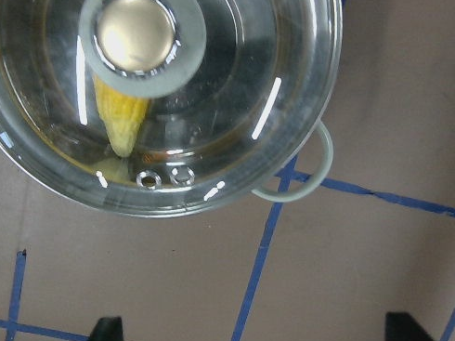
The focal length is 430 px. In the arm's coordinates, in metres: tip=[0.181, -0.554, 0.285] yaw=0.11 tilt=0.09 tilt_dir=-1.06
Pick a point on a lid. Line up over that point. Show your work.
Lid: at (227, 67)
Going straight down, the gripper lands at: (227, 201)
Gap right in the image ≈ 0.005 m
Gap up in the image ≈ 0.102 m
Image right, in the arm's axes = (cos(yaw), sin(yaw)) = (cos(0.11), sin(0.11)) = (0.994, 0.110)
Image up, in the arm's axes = (-sin(yaw), cos(yaw)) = (-0.110, 0.994)
Move = gap right × image right + gap up × image up = 0.005 × (0.994, 0.110) + 0.102 × (-0.110, 0.994) = (-0.006, 0.102) m
Goal = tip + move = (0.181, -0.554) + (-0.006, 0.102) = (0.175, -0.452) m
Length of the move = √((-0.006)² + 0.102²) = 0.102 m
Already lined up (within 0.02 m)? 0.102 ≥ 0.02, so no
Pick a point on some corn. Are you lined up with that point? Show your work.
Corn: at (123, 113)
Going straight down, the gripper lands at: (227, 201)
Gap right in the image ≈ -0.074 m
Gap up in the image ≈ 0.069 m
Image right, in the arm's axes = (cos(yaw), sin(yaw)) = (cos(0.11), sin(0.11)) = (0.994, 0.110)
Image up, in the arm's axes = (-sin(yaw), cos(yaw)) = (-0.110, 0.994)
Move = gap right × image right + gap up × image up = -0.074 × (0.994, 0.110) + 0.069 × (-0.110, 0.994) = (-0.081, 0.060) m
Goal = tip + move = (0.181, -0.554) + (-0.081, 0.060) = (0.100, -0.494) m
Length of the move = √((-0.081)² + 0.060²) = 0.101 m
Lined up (within 0.02 m)? 0.101 ≥ 0.02, so no
